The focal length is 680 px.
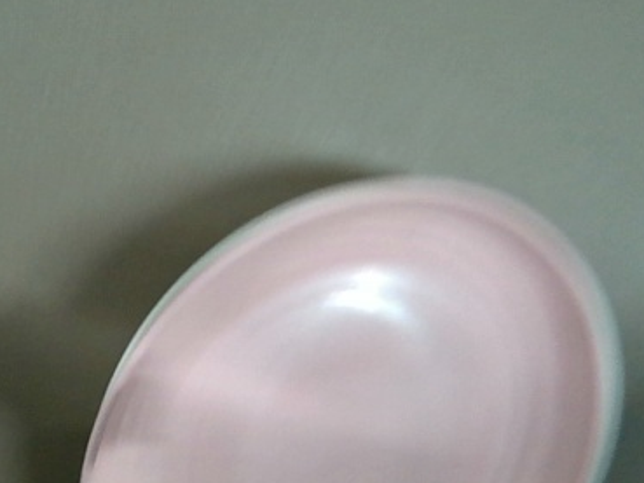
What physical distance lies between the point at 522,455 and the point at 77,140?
0.191 metres

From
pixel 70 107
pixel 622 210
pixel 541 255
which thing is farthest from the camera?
pixel 622 210

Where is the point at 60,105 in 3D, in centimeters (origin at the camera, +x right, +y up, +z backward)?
(-7.7, 4.0, -19.5)

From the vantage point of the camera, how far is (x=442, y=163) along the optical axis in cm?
24.4

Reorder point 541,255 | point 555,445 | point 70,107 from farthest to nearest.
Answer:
point 555,445 → point 541,255 → point 70,107

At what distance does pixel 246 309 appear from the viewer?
8.14 inches

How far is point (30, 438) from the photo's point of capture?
0.209 m

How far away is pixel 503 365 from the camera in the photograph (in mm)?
245

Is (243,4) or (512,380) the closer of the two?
(243,4)

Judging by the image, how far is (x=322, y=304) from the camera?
21.7cm

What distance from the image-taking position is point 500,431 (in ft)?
0.821

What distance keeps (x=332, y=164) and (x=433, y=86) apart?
1.70 inches

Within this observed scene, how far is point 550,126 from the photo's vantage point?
0.255 meters

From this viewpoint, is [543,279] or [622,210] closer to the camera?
[543,279]

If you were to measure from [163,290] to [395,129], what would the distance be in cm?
9.4

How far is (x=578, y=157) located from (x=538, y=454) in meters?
0.109

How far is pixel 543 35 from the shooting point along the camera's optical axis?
0.247 metres

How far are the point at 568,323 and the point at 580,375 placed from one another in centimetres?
2.1

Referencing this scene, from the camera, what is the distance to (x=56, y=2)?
0.189 m

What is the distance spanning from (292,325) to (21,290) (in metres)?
0.086

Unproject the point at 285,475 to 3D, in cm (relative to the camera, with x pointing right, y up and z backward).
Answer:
(-1.3, -8.0, -22.7)

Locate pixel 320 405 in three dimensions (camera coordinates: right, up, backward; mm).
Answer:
(-1, -55, -226)

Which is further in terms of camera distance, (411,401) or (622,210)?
(622,210)
